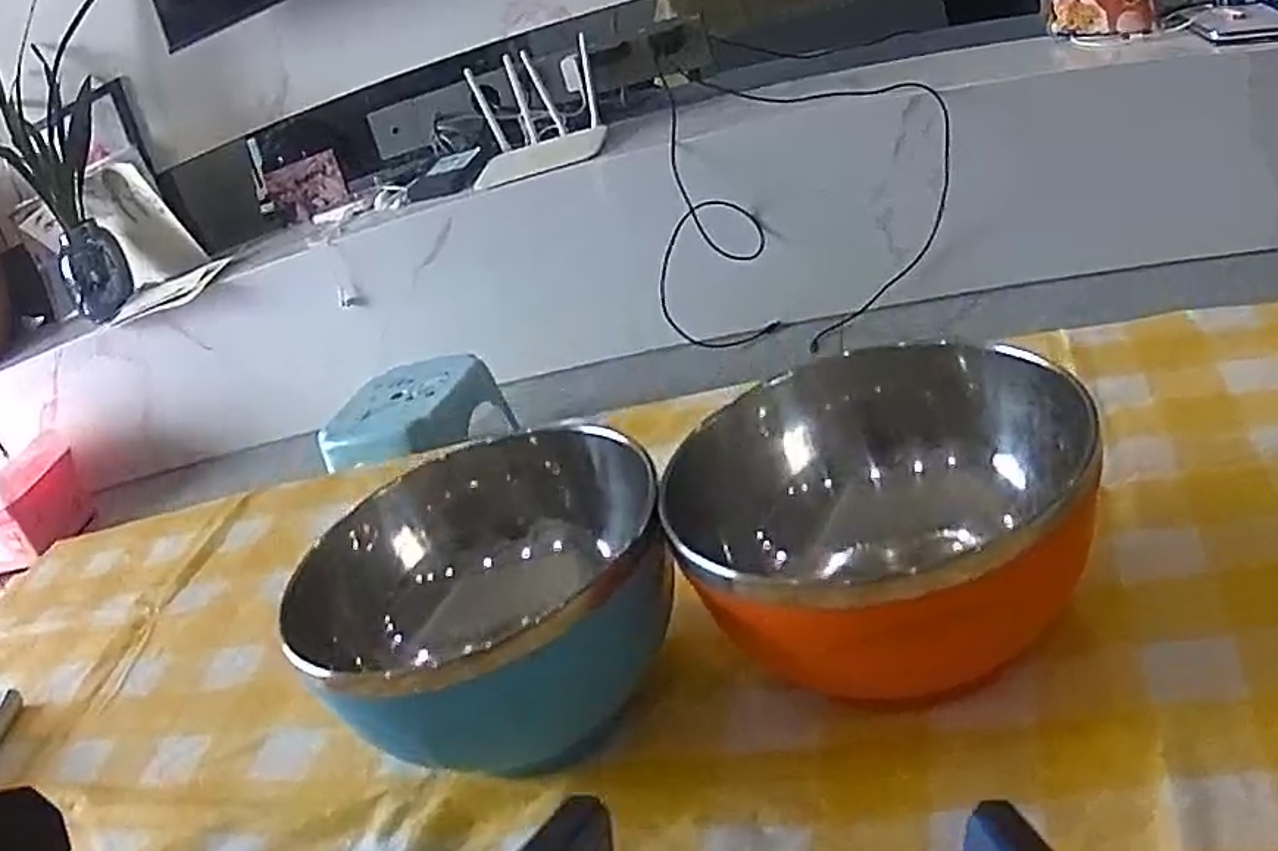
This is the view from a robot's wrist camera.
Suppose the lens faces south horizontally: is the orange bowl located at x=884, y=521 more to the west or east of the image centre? west
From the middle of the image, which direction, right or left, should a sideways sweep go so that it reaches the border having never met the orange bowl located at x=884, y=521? left
